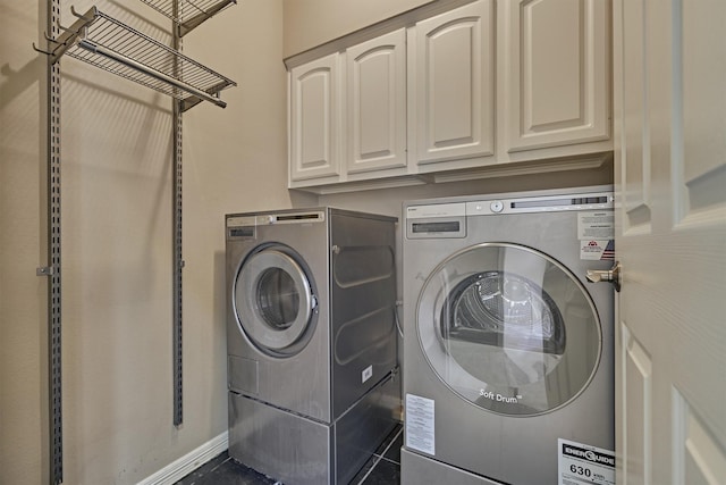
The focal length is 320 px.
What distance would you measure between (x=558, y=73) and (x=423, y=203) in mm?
771

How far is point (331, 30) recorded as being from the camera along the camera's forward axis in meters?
1.82

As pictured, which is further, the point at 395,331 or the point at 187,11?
the point at 395,331

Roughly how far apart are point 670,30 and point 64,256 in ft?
5.31

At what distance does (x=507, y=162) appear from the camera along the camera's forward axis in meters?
1.45

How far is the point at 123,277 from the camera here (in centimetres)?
126

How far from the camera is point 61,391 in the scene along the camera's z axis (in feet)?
3.53

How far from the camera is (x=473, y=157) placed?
1.51 meters

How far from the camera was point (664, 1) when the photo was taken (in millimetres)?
437

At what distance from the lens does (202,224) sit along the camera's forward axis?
5.07 feet

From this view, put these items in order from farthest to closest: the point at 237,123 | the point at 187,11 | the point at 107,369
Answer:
the point at 237,123 → the point at 187,11 → the point at 107,369

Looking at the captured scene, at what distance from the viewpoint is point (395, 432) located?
5.82 feet

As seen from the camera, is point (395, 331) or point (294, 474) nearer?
point (294, 474)

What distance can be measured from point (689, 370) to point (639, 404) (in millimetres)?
334

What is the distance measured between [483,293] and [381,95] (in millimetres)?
1160

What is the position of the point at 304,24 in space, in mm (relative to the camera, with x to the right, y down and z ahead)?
(-350, -1306, 1922)

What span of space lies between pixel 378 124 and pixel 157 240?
1205 mm

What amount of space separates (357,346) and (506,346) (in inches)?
25.5

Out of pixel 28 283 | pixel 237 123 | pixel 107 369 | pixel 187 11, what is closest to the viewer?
pixel 28 283

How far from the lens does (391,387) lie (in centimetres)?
181

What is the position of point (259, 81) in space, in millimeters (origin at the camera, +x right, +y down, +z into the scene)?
(-596, -925, 1841)

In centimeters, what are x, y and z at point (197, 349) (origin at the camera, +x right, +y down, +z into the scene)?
(-78, 51, 152)

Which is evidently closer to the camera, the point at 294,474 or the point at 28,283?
the point at 28,283
